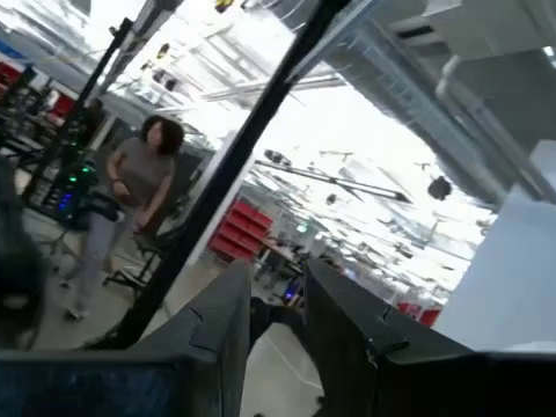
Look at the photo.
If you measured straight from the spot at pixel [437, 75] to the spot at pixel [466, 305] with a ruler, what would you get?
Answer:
Roughly 1.82 metres.
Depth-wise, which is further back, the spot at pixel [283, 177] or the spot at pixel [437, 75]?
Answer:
The spot at pixel [283, 177].
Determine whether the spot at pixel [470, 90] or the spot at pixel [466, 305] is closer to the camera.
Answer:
The spot at pixel [470, 90].
